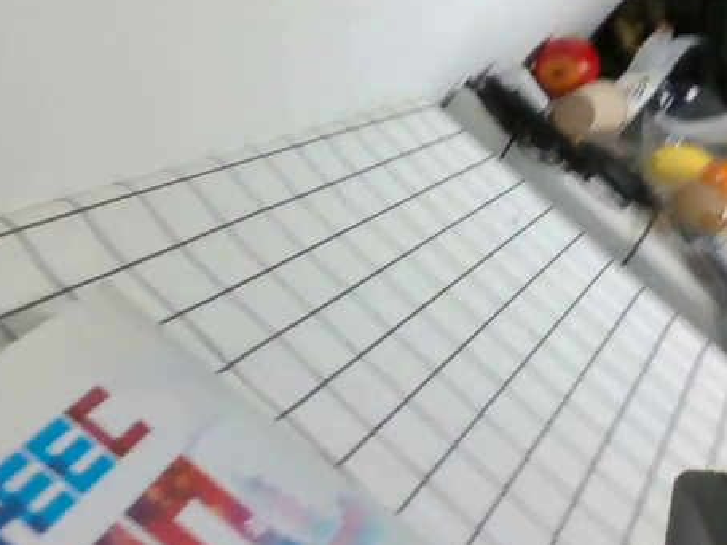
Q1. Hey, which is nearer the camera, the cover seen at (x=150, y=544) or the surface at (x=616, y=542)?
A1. the cover seen at (x=150, y=544)

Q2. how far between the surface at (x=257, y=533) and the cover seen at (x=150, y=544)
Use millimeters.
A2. 56 millimeters

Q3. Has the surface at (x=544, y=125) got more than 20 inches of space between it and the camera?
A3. yep

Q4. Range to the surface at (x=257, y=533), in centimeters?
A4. 46.9 centimeters

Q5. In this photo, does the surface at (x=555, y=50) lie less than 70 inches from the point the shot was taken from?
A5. yep

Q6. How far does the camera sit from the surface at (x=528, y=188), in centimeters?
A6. 98.5 centimeters

